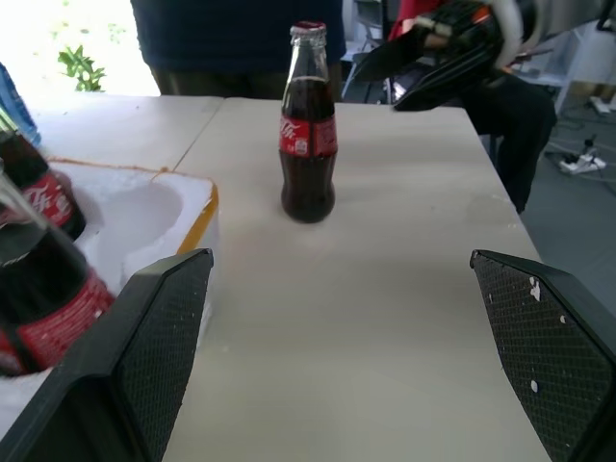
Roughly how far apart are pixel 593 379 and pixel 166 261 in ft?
0.276

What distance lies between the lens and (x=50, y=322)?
0.163 m

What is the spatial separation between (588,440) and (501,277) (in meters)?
0.036

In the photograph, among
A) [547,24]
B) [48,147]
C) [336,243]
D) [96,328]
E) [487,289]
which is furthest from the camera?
[48,147]

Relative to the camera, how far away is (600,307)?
0.068 meters

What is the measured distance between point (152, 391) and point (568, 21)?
326 mm

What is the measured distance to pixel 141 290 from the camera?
0.071m

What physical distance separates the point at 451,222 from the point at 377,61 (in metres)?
0.177

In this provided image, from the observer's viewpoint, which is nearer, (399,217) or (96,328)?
(96,328)

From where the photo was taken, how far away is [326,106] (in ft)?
1.086

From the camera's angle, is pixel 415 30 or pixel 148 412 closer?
pixel 148 412

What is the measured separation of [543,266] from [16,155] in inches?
10.66

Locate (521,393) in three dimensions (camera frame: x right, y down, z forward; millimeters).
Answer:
(46, 34, 80)

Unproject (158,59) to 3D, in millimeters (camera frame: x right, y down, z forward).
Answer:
(-295, -344, 752)

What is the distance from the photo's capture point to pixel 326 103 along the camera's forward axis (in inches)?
12.99

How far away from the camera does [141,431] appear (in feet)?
0.203

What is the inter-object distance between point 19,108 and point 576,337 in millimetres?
608

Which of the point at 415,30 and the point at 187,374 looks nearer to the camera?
the point at 187,374

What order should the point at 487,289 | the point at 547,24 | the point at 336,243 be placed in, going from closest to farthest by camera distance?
the point at 487,289 < the point at 547,24 < the point at 336,243

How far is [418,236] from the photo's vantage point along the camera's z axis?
375 millimetres

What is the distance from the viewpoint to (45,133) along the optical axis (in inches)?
21.58

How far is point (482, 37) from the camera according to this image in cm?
26.1

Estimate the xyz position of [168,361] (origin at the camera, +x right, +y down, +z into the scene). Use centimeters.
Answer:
(-2.6, 2.5, 7.2)
